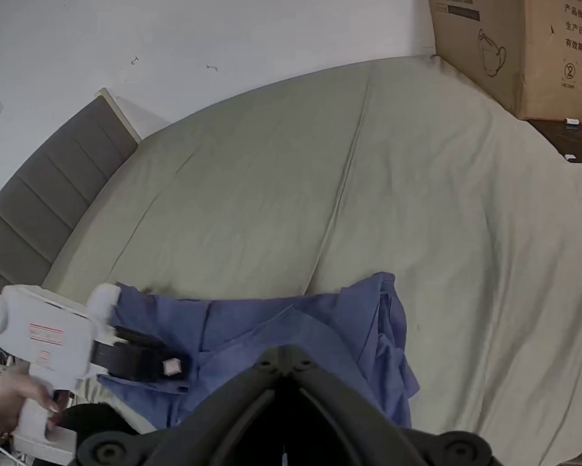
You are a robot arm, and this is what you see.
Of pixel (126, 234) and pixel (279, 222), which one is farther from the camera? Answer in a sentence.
Of the pair pixel (279, 222) and pixel (126, 234), the one farther out is pixel (126, 234).
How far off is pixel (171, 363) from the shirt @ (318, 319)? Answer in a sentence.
The distance separating the shirt @ (318, 319) and pixel (171, 363) is roughly 17.7 centimeters.
